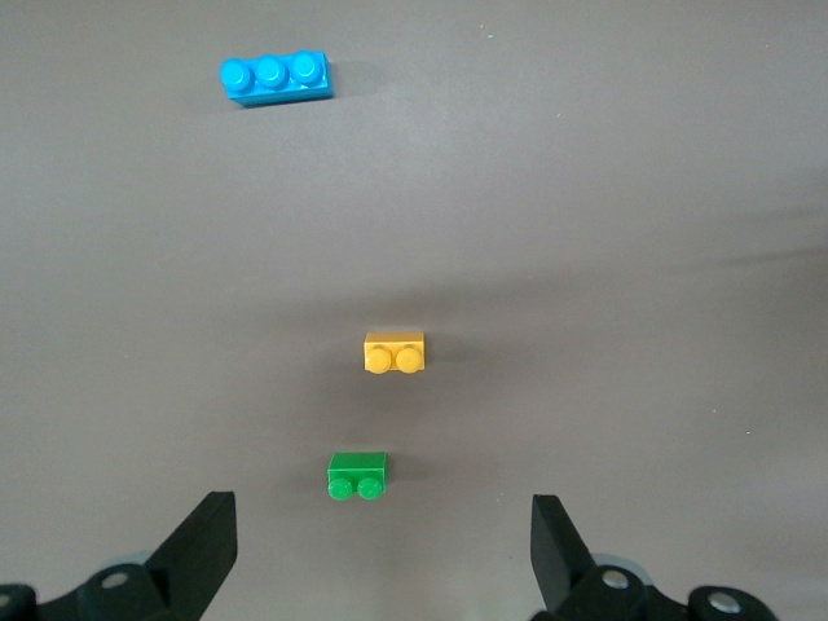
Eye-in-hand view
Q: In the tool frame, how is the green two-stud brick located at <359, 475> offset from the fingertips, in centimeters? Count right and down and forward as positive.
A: -5.5, 14.6, 37.4
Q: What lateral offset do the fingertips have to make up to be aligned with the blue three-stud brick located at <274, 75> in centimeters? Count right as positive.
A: -11.8
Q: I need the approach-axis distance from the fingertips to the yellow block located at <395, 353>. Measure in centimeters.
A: 35.4
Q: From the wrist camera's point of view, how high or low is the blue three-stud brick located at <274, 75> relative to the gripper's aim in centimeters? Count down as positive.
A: -25.1
